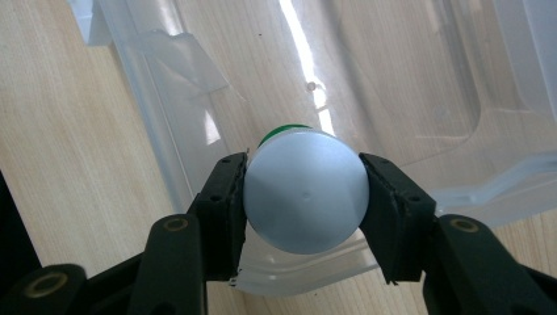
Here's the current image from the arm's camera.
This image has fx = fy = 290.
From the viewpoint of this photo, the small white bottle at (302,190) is 9 cm away.
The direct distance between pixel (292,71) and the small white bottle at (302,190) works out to 13 cm.
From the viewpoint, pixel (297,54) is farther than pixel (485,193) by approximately 9 cm.
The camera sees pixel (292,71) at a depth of 19 cm.
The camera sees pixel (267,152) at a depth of 9 cm.
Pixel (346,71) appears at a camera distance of 19 cm.
